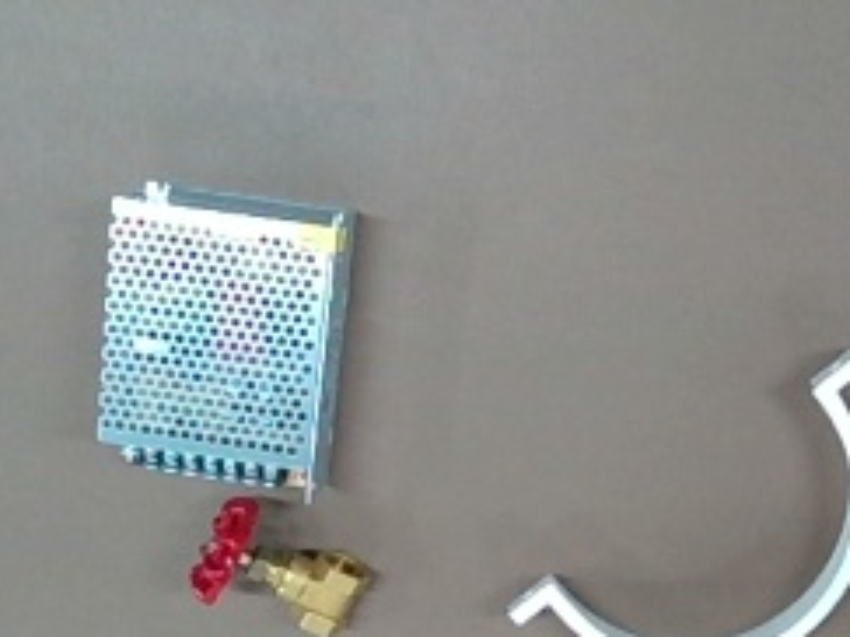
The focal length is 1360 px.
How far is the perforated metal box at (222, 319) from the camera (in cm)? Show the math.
Physical size ≈ 12.3 cm
Edge pixels: (204, 473), (237, 198)
Size in pixels = √((237 - 204)² + (473 - 198)²) = 277 px
Distance = focal length · physical size / size in pixels = 1360 · 12.3 / 277 = 60.4 cm
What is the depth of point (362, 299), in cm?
62.4
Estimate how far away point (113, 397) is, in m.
0.60
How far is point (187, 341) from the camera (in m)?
0.60
